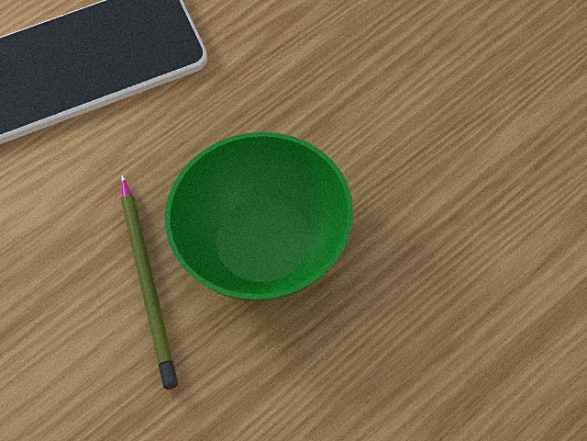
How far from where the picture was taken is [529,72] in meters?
0.702

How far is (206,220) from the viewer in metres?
0.653

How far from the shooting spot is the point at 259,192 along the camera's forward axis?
0.664m

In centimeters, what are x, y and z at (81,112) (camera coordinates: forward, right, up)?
(70.0, -13.2, 6.7)

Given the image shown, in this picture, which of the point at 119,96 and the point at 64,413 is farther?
the point at 119,96

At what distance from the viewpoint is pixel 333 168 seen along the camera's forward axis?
63.4cm

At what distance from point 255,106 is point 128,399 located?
0.201m

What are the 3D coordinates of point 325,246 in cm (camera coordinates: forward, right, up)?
(63.7, 1.8, -1.5)

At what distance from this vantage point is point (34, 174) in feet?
2.246

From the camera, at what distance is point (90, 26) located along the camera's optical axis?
725 millimetres

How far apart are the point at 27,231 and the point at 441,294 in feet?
0.807

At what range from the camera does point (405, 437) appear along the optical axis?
59.7cm

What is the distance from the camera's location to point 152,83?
2.310ft

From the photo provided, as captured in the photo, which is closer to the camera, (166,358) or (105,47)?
(166,358)

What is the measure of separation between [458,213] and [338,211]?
0.074 m

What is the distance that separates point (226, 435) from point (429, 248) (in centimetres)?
15.9

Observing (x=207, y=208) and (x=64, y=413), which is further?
(x=207, y=208)
